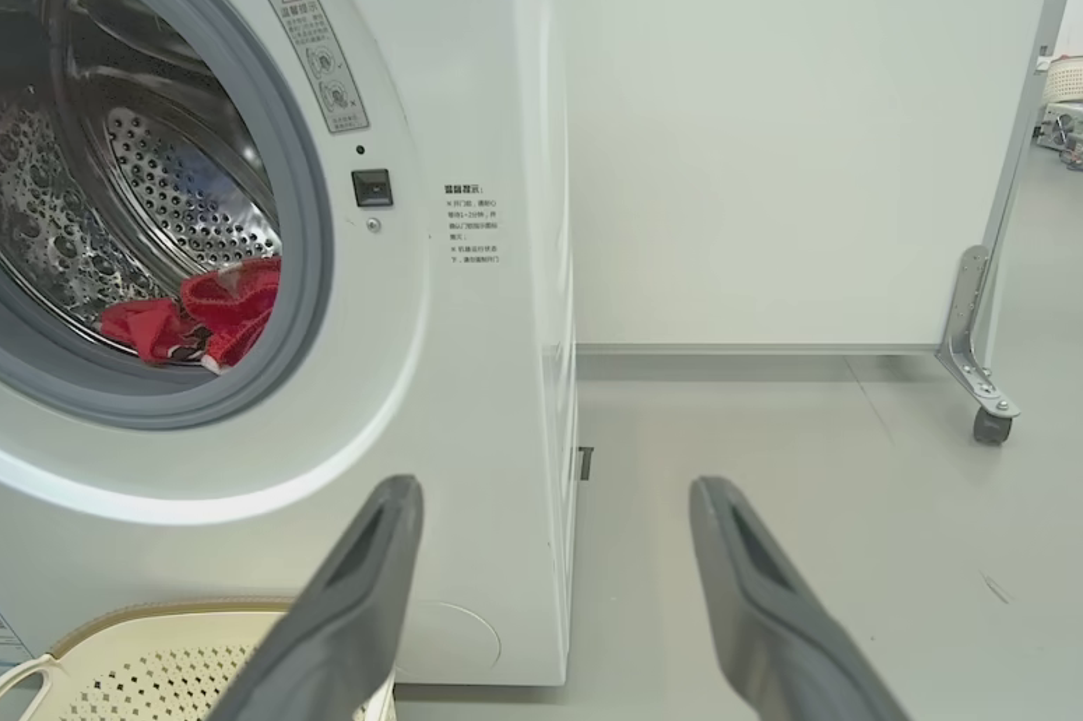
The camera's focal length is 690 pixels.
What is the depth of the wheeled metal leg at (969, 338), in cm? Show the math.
Physical size ≈ 23.4 cm
Opposite edges: (958, 276), (989, 444)
Size in the image = √((989 - 958)² + (444 - 276)²) = 171 px
Distance from the camera = focal length × physical size / size in the image = 690 × 23.4 / 171 = 94.4 cm
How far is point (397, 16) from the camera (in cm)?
31.9
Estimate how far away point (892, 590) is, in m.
0.687
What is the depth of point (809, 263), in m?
0.936
